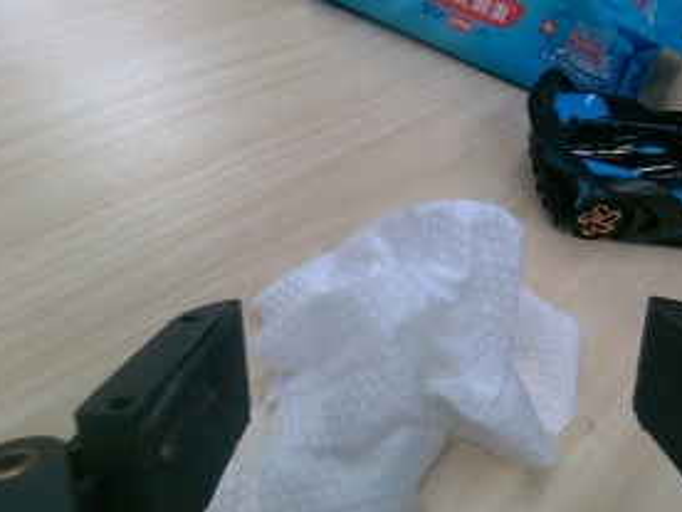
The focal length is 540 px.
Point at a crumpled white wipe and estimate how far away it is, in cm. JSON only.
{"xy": [411, 372], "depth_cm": 12.9}
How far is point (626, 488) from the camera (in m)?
0.158
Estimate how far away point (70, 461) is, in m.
0.063
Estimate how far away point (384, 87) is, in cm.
25.7
